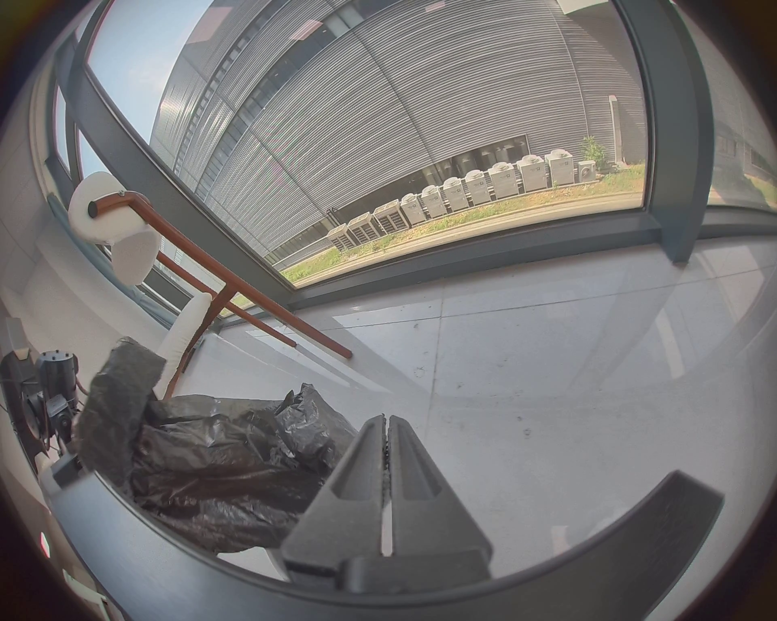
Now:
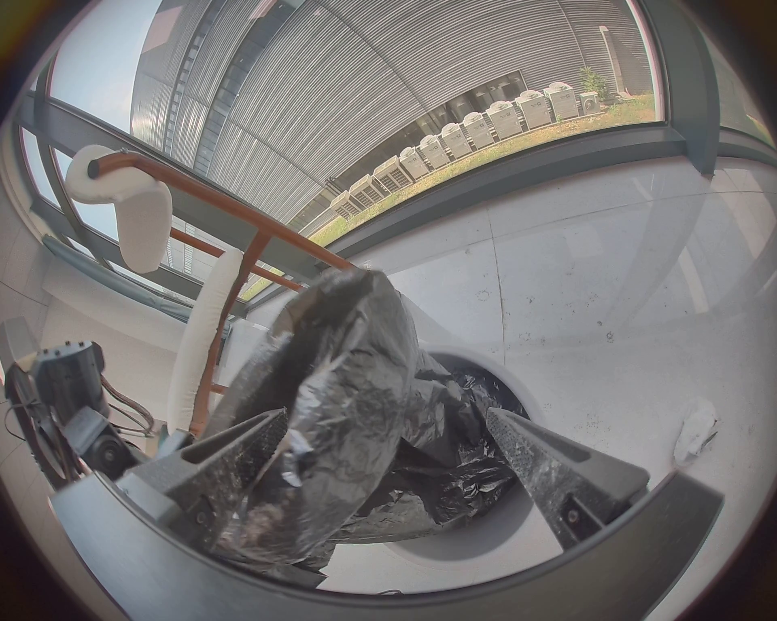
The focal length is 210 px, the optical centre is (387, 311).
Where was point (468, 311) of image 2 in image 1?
[403, 384]
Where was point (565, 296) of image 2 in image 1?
[492, 387]
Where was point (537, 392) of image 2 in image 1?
[448, 472]
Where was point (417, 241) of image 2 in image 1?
[377, 305]
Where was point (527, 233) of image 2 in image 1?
[472, 319]
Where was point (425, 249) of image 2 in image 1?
[382, 315]
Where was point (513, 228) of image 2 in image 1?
[461, 311]
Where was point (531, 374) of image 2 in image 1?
[445, 455]
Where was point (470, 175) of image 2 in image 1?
[435, 251]
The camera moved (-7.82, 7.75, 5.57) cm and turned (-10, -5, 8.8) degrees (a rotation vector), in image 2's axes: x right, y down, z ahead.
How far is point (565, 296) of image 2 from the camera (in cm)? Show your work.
In image 1: (492, 387)
Lens distortion: too large to triangulate
Depth ~ 32.1 cm
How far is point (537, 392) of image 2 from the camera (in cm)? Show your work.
In image 1: (448, 472)
Lens distortion: too large to triangulate
Depth ~ 30.5 cm
